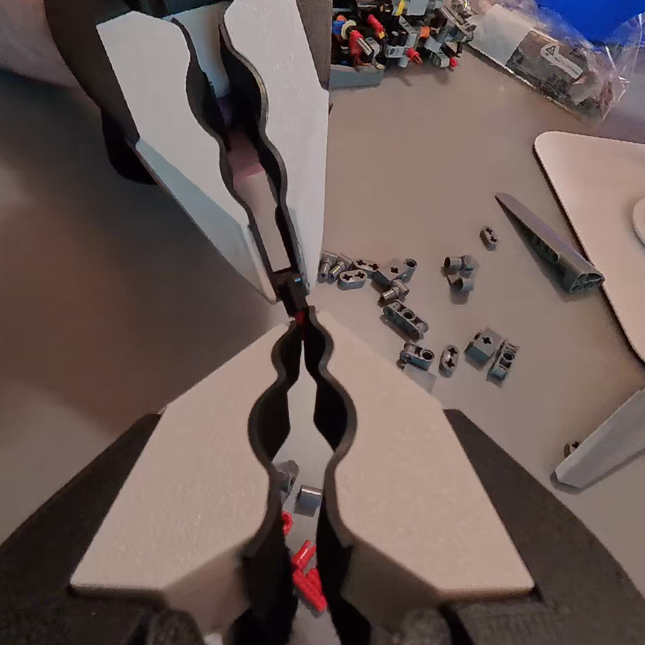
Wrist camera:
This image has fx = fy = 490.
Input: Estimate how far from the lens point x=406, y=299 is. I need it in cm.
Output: Depth: 26.0 centimeters.
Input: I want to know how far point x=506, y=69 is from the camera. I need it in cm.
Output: Somewhere near 44.7 centimeters.
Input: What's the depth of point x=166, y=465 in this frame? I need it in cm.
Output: 7.9 centimeters or so.
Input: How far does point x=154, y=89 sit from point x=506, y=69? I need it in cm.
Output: ~38.7 centimeters
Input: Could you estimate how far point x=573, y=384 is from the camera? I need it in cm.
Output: Estimated at 24.9 centimeters.
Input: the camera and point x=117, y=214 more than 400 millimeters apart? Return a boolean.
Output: false
